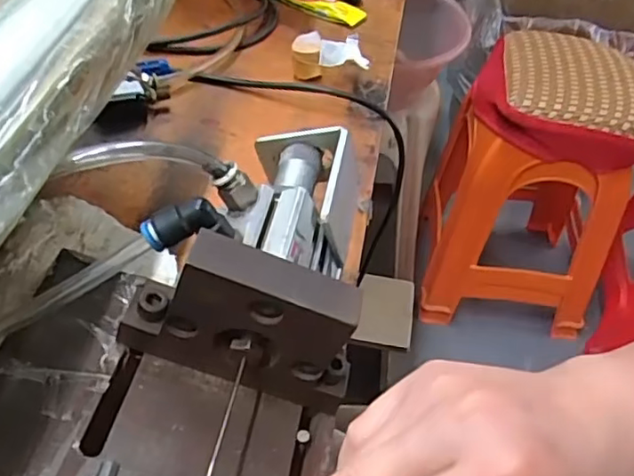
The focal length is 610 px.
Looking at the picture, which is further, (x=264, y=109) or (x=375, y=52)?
(x=375, y=52)

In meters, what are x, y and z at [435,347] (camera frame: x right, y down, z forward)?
(0.238, 0.220, 1.214)

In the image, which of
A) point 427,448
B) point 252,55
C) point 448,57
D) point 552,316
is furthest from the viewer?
point 552,316

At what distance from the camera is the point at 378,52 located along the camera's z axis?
1.883ft

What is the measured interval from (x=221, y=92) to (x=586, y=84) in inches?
28.30

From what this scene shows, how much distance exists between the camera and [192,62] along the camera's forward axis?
540mm

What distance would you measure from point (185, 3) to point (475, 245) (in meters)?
0.706

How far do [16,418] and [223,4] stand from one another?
49.7cm

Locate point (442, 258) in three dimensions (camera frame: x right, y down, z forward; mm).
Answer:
(241, 39, 1155)

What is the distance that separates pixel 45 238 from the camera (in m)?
0.312

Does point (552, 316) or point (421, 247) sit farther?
point (421, 247)

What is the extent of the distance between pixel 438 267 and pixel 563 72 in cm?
41.4

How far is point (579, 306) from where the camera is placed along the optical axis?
120.0 centimetres

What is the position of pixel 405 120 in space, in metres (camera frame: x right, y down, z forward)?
(0.157, -0.206, 1.060)

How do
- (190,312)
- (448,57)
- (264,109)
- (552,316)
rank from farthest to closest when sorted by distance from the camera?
(552,316) > (448,57) > (264,109) > (190,312)

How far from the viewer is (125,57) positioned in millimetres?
290

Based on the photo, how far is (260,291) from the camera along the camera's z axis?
0.757ft

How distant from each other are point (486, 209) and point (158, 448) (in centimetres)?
91.2

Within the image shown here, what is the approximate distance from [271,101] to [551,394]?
0.355m

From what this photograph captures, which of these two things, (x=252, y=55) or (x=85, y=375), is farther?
(x=252, y=55)

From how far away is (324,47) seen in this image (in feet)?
1.641

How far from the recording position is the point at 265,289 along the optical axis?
0.757ft

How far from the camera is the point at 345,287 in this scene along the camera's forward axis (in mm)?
245
